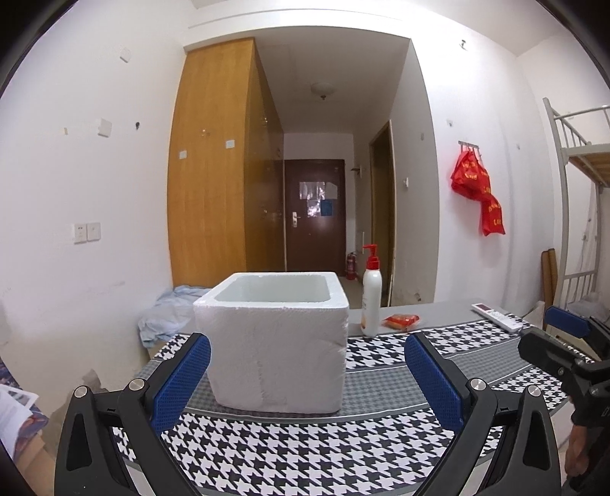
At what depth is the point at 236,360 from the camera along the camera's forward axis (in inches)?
10.06

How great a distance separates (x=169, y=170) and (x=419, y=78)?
1.98 m

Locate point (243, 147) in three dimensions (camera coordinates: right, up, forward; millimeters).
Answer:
(-411, 768, 1356)

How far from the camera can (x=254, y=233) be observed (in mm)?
1759

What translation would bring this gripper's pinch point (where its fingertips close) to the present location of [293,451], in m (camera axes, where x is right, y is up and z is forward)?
(-0.015, -0.181, 0.080)

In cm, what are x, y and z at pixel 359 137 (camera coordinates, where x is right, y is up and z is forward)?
(83.3, 202.1, 327.3)

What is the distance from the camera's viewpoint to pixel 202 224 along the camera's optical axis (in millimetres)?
1452

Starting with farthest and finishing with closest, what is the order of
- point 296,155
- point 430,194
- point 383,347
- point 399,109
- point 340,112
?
1. point 296,155
2. point 340,112
3. point 399,109
4. point 430,194
5. point 383,347

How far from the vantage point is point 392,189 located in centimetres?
218.2

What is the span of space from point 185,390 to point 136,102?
1597 millimetres

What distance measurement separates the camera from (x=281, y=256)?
3658mm

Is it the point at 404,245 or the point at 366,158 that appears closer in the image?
the point at 404,245

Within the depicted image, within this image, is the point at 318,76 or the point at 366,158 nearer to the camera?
the point at 318,76

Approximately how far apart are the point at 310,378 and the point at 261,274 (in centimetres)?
21.0

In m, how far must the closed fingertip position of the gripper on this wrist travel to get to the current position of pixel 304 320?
0.12

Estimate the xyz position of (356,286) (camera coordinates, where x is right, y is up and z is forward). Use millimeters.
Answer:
(750, -316, 3478)

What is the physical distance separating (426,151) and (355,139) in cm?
247.6

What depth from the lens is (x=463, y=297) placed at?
1.43m

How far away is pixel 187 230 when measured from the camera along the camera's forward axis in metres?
1.46

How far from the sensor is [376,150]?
103.47 inches

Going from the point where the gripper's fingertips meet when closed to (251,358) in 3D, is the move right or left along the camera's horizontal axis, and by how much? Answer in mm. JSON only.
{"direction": "left", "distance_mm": 65}

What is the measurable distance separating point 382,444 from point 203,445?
0.709 feet

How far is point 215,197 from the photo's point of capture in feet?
4.66

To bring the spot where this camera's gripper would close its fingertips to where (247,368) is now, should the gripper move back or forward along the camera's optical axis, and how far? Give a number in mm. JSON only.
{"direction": "forward", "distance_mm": 127}

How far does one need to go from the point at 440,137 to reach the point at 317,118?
2392 mm

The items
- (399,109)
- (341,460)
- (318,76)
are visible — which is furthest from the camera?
(318,76)

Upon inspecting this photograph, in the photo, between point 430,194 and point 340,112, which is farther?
point 340,112
